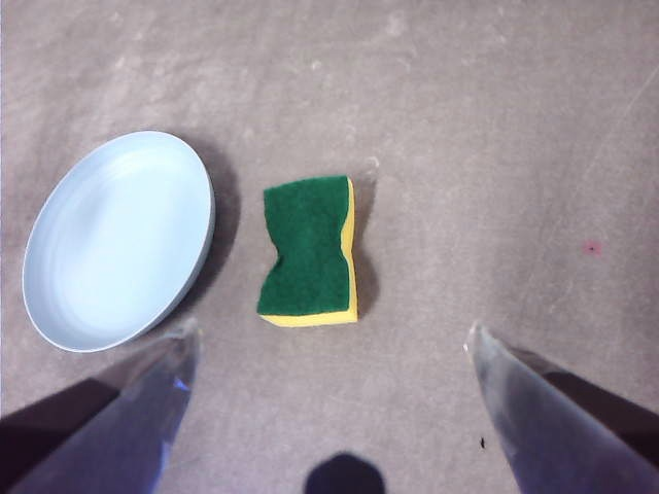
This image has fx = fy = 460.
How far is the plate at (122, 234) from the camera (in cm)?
39.3
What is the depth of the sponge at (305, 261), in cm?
32.7
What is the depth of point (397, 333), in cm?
31.0
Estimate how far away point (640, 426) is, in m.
0.06
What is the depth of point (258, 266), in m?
0.37
